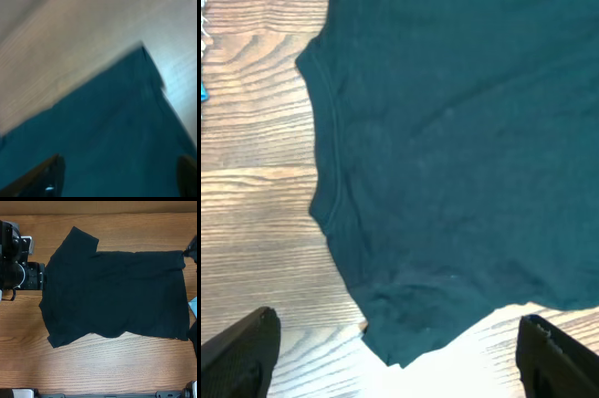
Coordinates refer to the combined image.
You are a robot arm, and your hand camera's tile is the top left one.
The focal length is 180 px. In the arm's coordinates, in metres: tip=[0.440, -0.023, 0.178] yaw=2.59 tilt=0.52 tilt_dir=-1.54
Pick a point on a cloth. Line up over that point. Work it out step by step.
Cloth: at (88, 136)
Where the gripper would land: (157, 121)
Offset right in the image ≈ -0.119 m
Offset up in the image ≈ -0.032 m
Image right, in the arm's axes = (cos(yaw), sin(yaw)) = (cos(2.59), sin(2.59)) = (-0.852, 0.524)
Image up, in the arm's axes = (-sin(yaw), cos(yaw)) = (-0.524, -0.852)
Move = offset right × image right + offset up × image up = -0.119 × (-0.852, 0.524) + (-0.032) × (-0.524, -0.852) = (0.118, -0.035) m
Goal = tip + move = (0.440, -0.023) + (0.118, -0.035) = (0.558, -0.058) m
Distance to move = √(0.118² + (-0.035)²) = 0.123 m
Lined up before the move (within 0.02 m)? 0.123 ≥ 0.02, so no
